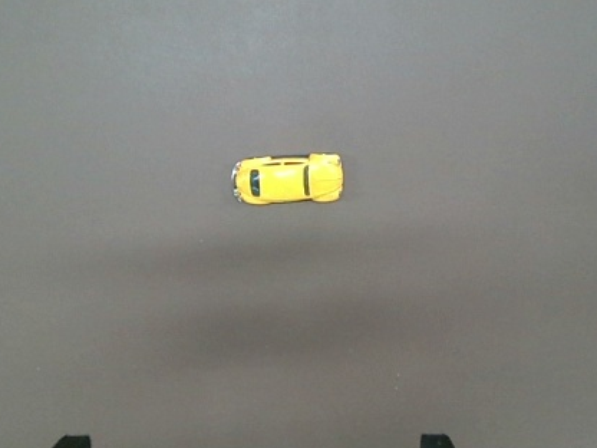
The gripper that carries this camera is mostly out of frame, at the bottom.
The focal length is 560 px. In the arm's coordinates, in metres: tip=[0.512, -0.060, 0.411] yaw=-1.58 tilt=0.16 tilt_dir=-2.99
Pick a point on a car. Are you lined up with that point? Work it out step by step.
Car: pixel (267, 180)
Spot straight below the gripper: (270, 201)
Offset right in the image ~ -0.003 m
Offset up in the image ~ 0.021 m
Image right, in the arm's axes = (cos(yaw), sin(yaw)) = (cos(-1.58), sin(-1.58)) = (-0.009, -1.000)
Image up, in the arm's axes = (-sin(yaw), cos(yaw)) = (1.000, -0.009)
Move = offset right * image right + offset up * image up = -0.003 * (-0.009, -1.000) + 0.021 * (1.000, -0.009) = (0.021, 0.003) m
Goal = tip + move = (0.512, -0.060) + (0.021, 0.003) = (0.533, -0.057) m
Length of the move = sqrt(0.021**2 + 0.003**2) = 0.021 m
Lined up (within 0.02 m)? 0.021 >= 0.02, so no
